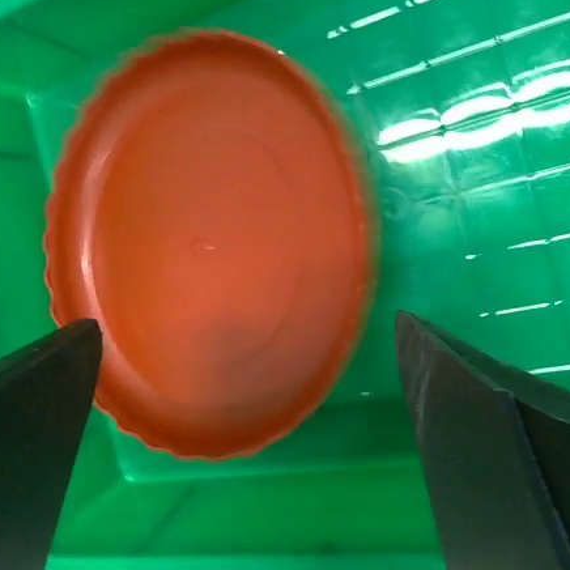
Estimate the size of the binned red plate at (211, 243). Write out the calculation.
Actual span ≈ 17.6 cm
Edge pixels: (209, 34), (209, 460)
Apparent span = 460 - 34 = 426 px
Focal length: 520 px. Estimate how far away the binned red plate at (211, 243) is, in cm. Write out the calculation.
Distance = focal length * actual span / apparent span = 520 * 17.6 / 426 = 21.5 cm
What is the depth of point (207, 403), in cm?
23.5
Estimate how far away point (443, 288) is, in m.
0.21
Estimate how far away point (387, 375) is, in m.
0.22
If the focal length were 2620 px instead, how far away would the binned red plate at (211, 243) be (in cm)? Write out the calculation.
Distance = focal length * actual span / apparent span = 2620 * 17.6 / 426 = 108.2 cm
